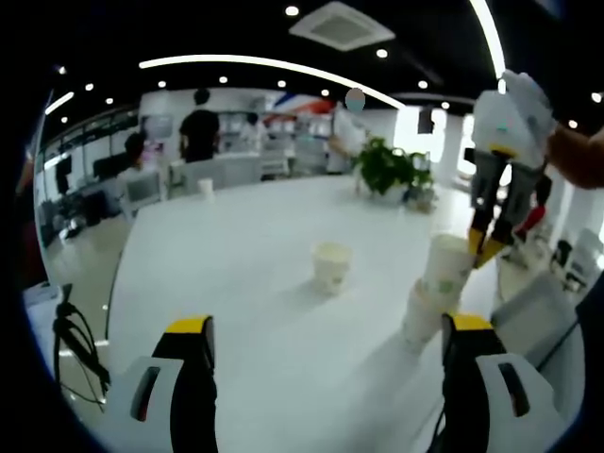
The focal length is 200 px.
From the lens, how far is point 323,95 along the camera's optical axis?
16.986 ft

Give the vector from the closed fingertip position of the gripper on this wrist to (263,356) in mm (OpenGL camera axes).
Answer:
(-79, -123, -110)

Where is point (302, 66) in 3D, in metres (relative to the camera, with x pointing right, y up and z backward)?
(-0.370, 3.109, -2.821)

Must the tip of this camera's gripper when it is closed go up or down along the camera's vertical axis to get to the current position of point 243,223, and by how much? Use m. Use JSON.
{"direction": "up", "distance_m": 0.079}

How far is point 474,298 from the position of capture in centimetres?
34.7

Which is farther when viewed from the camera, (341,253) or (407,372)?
(341,253)

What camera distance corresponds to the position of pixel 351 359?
0.24m

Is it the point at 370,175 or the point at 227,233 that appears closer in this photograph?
the point at 227,233

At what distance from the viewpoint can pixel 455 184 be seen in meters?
2.94

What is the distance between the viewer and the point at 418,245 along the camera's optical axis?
0.56 m

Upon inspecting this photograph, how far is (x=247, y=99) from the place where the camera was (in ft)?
12.99

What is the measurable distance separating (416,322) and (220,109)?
518.4cm

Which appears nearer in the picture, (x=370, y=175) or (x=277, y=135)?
(x=370, y=175)

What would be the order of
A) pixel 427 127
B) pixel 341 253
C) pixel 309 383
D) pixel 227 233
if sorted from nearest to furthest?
pixel 309 383 → pixel 341 253 → pixel 227 233 → pixel 427 127

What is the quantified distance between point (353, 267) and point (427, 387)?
0.30m

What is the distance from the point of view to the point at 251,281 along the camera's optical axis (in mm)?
374

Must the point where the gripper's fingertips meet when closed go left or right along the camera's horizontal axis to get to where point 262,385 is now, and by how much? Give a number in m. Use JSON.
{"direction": "left", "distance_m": 0.073}

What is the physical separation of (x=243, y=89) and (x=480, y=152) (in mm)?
5397

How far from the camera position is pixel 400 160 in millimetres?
762

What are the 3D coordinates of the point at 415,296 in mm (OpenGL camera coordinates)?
(120, -83, -229)

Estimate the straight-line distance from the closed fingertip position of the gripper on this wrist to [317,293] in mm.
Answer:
249

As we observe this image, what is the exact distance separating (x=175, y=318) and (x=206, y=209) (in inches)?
21.94

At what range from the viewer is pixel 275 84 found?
13.445ft

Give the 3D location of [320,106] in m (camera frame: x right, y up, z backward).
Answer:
(-0.052, 3.804, -5.239)

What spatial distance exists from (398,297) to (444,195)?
52.00 inches

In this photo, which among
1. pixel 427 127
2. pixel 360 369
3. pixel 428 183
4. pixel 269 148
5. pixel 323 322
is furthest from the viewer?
pixel 269 148

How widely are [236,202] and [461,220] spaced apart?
1070 mm
